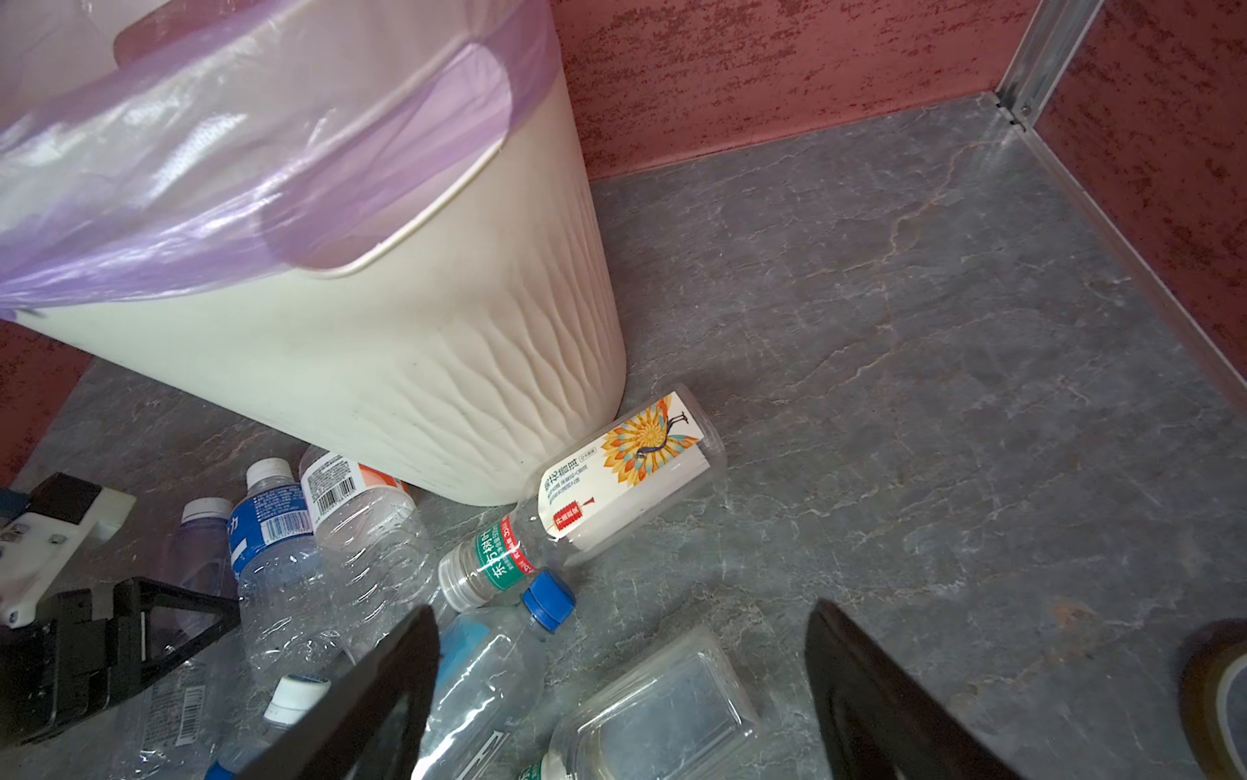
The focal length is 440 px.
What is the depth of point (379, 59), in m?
0.114
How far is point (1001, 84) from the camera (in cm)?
47.4
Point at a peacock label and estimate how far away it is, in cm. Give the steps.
Pixel: (591, 480)
Edge pixels: (540, 517), (692, 418)
Size in pixels = √((692 − 540)² + (517 − 418)²) = 181 px
Actual size ≈ 11.5 cm
Distance = focal length × actual size / size in pixels = 440 × 11.5 / 181 = 28.0 cm
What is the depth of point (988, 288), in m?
0.351
